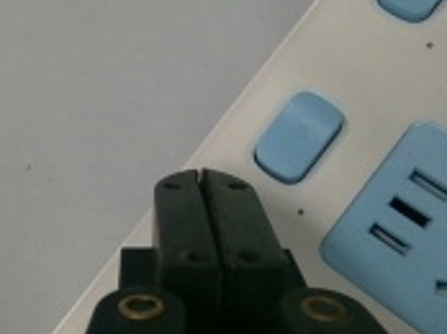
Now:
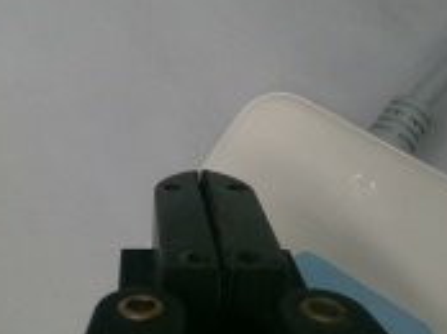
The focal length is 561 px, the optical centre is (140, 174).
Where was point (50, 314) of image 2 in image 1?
[198, 83]
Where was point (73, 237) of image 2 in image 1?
[226, 4]
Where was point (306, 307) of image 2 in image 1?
on the gripper
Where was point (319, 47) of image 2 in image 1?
out of view
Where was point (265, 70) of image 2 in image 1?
out of view
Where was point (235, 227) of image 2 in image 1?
on the gripper
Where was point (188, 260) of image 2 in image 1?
on the gripper
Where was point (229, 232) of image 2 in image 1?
on the gripper
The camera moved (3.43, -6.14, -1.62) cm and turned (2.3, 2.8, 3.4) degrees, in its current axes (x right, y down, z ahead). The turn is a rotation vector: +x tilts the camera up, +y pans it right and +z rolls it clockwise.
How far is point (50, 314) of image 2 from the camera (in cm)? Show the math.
Same point in image 1: (198, 83)
Lens distortion: small
Without the rotation = (198, 83) rotated by (-2.3, -2.8, -3.4) degrees = (165, 104)
Shift in y = 104 - 314 = -210 px
Pixels from centre = 104 - 174 = -70 px
Depth = (focal length * move down - pixels from centre * move ahead) / shift = (561 * (-6.14) - (-70) * (-1.62)) / (-210) = (-3444.54 - 113.4) / (-210) = -3557.94 / (-210) = 16.9 cm
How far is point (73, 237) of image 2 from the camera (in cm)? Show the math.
Same point in image 1: (226, 4)
Lens distortion: small
Without the rotation = (226, 4) rotated by (-2.3, -2.8, -3.4) degrees = (188, 25)
Shift in y = 25 - 237 = -212 px
Pixels from centre = 25 - 174 = -149 px
Depth = (focal length * move down - pixels from centre * move ahead) / shift = (561 * (-6.14) - (-149) * (-1.62)) / (-212) = (-3444.54 - 241.38) / (-212) = -3685.92 / (-212) = 17.4 cm
